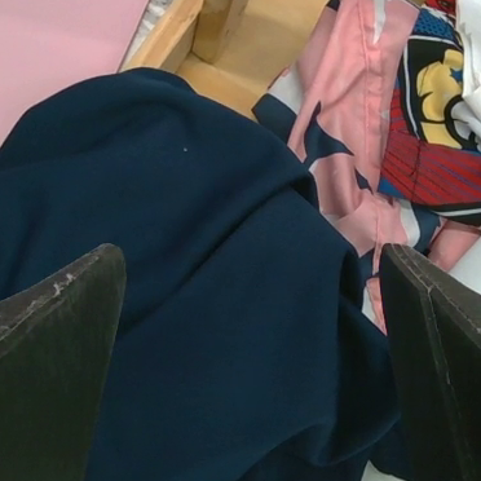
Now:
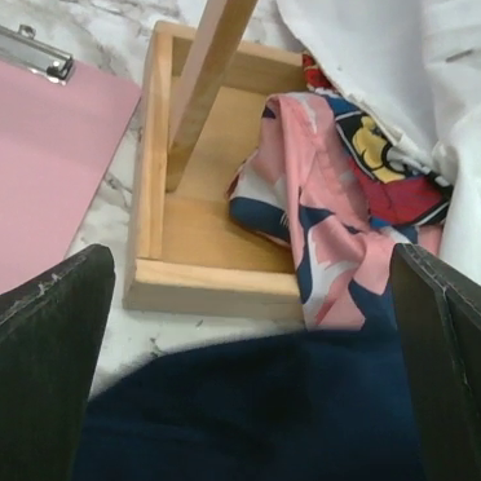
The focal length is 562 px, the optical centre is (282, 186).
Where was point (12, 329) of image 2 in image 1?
on the gripper
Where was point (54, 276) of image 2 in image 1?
on the gripper
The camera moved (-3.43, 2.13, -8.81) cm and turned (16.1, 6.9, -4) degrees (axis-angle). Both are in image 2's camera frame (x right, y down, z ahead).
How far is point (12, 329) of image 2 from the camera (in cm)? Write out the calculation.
In image 1: it moves with the camera, so can't triangulate
Depth ≈ 9.0 cm
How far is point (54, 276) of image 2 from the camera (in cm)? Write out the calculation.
In image 1: it moves with the camera, so can't triangulate
Depth ≈ 11.6 cm
